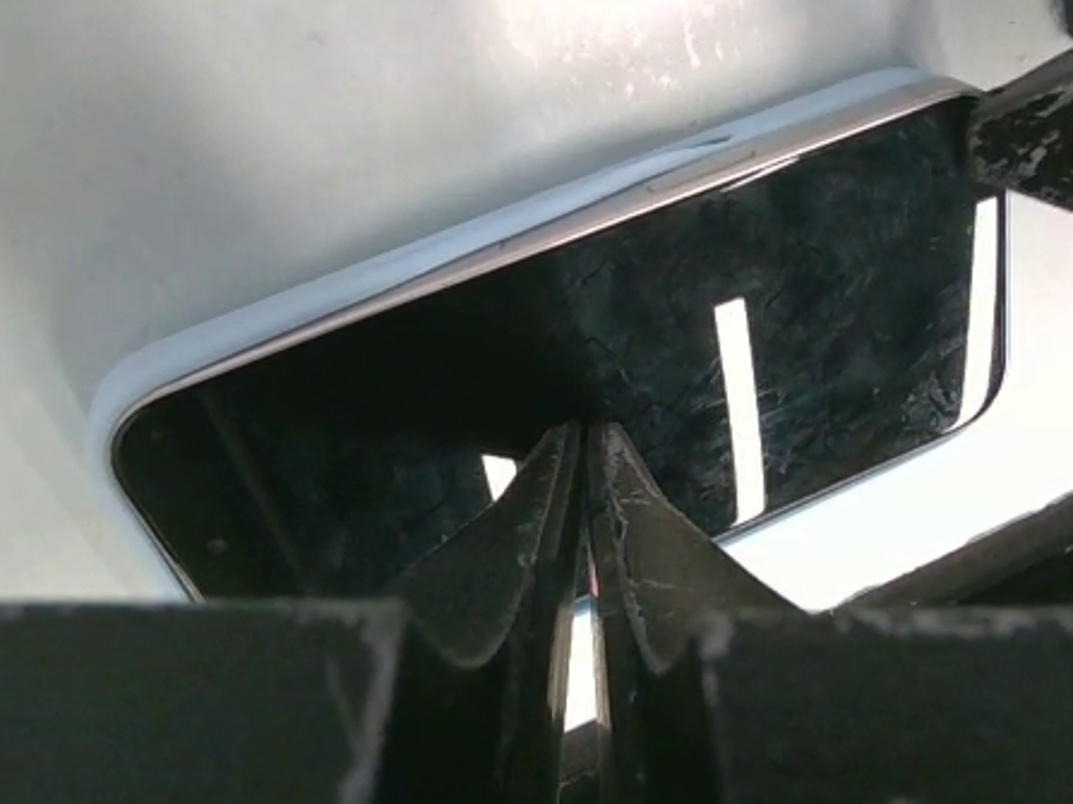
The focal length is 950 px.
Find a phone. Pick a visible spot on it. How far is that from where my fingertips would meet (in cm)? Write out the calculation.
Where the fingertips would meet: at (568, 421), depth ≈ 14.9 cm
Phone: at (750, 294), depth ≈ 15.1 cm
Forward = object depth - fingertip depth = 15.1 - 14.9 = 0.2 cm
Right of the fingertips ≈ 2.9 cm
Down from the fingertips ≈ -2.0 cm
Straight-line distance = √(forward² + right² + down²) = √(0.2² + 2.9² + (-2.0)²) = 3.5 cm
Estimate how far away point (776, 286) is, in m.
0.152
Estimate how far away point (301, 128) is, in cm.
13.3
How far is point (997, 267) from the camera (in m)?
0.169
